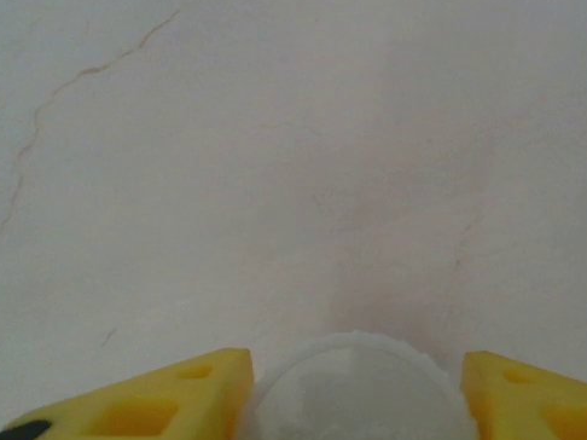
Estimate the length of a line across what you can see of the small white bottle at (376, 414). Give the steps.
Physical size ≈ 3.8 cm
Edge pixels: (245, 414), (468, 414)
Size in pixels = 468 - 245 = 223 px
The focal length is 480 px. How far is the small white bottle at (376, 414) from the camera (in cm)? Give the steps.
Distance = focal length × physical size / size in pixels = 480 × 3.8 / 223 = 8.2 cm
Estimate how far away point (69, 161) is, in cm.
18.2
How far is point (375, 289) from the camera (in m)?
0.16
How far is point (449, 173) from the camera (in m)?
0.17
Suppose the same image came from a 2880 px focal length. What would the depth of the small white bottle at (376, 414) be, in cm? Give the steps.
Distance = focal length × physical size / size in pixels = 2880 × 3.8 / 223 = 49.1 cm
